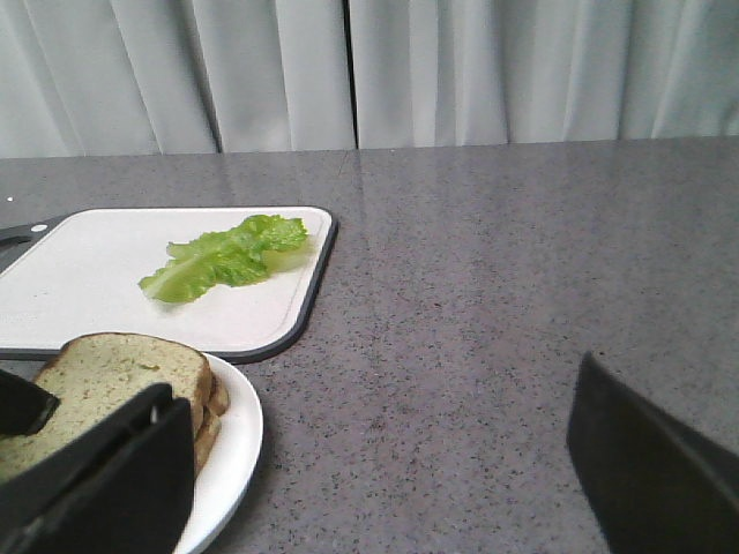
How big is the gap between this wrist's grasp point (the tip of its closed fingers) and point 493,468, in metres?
0.238

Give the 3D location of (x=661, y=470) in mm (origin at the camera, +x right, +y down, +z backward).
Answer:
(43, 30, -83)

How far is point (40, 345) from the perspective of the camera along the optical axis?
1.463 feet

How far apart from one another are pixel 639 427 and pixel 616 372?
0.325 meters

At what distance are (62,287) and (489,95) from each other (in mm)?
530

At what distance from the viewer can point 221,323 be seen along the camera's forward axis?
45.4cm

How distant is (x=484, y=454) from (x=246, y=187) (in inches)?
18.35

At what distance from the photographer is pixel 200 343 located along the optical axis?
43.4cm

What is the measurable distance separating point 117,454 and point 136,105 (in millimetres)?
782

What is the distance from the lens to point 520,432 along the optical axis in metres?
0.347

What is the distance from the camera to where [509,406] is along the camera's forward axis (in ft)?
1.198

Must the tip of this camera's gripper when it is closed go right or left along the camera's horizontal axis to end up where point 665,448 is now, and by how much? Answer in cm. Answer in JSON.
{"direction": "right", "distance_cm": 4.0}

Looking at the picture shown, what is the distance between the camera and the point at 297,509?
31.5 centimetres

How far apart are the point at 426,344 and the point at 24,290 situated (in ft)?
1.206

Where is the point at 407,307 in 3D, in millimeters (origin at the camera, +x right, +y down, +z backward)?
(33, 36, -463)

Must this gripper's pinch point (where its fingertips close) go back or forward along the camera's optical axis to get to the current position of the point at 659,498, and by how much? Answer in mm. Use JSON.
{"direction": "back", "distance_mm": 33}

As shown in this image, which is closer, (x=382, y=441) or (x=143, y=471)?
(x=143, y=471)

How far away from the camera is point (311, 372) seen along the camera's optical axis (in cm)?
40.7

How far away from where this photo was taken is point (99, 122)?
0.798m

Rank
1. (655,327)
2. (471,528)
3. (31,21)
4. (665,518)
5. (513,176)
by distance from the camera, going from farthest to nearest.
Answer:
(31,21) → (513,176) → (655,327) → (471,528) → (665,518)

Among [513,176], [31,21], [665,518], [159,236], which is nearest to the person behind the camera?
[665,518]

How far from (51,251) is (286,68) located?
1.169ft

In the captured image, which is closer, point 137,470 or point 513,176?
point 137,470

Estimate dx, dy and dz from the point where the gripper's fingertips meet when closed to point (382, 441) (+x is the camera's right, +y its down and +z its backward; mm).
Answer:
(7, 77, -233)

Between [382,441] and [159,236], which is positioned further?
[159,236]

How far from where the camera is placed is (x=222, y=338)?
0.438 m

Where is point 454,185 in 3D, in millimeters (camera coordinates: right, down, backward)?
(102, -91, -659)
